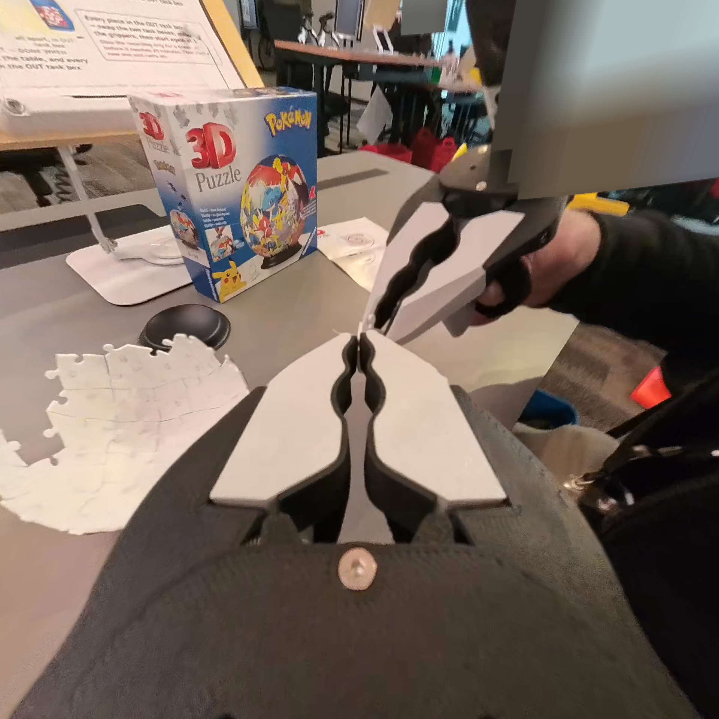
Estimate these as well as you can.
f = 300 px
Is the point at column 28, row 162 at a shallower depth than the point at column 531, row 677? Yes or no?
no

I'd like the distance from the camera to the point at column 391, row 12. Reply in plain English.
The depth is 213.4 cm.

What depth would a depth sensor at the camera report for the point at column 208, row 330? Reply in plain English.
Looks like 32.4 cm.

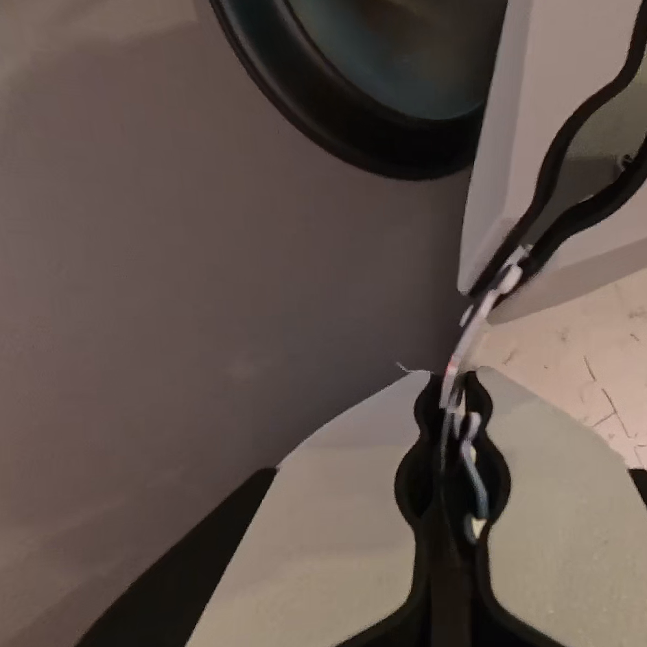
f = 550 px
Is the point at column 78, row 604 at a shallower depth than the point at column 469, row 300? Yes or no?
yes

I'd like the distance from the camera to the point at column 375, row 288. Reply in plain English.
The depth is 15.4 cm.

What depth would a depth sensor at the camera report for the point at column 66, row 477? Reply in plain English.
Looks like 12.3 cm.

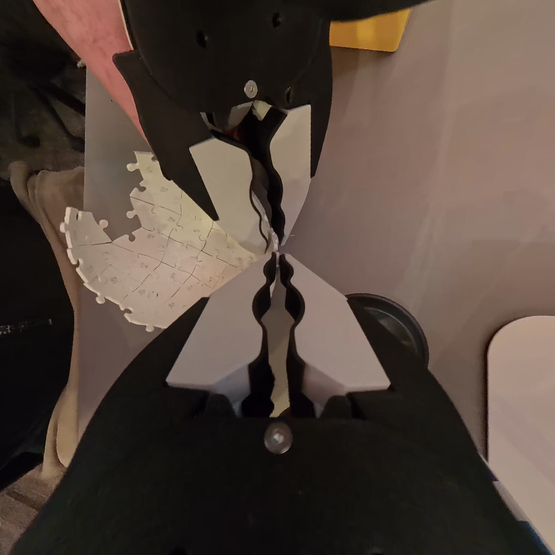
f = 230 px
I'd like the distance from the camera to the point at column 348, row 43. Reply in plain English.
The depth is 18.4 cm.

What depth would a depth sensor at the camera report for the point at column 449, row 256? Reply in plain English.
Looks like 17.1 cm.

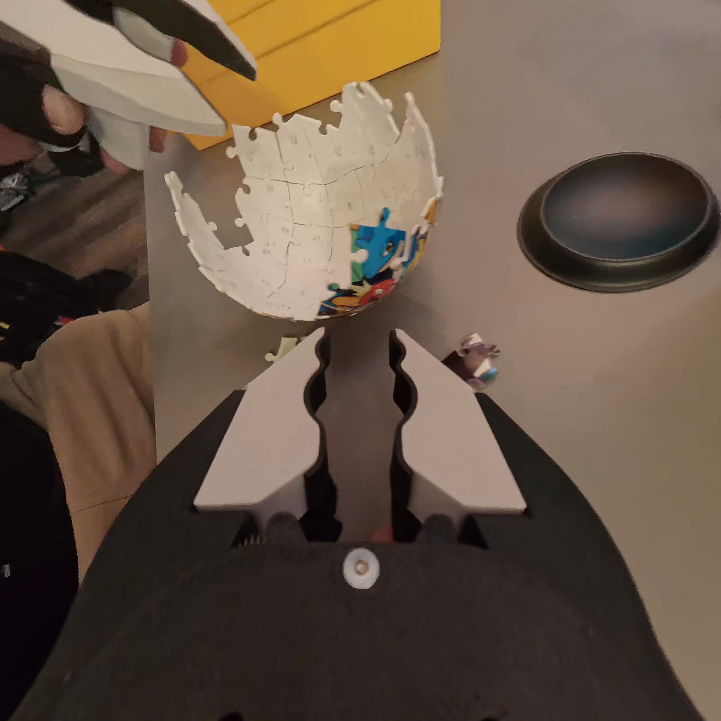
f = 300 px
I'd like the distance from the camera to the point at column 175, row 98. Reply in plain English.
The depth is 12.5 cm.

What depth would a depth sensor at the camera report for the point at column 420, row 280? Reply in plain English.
Looks like 19.6 cm.

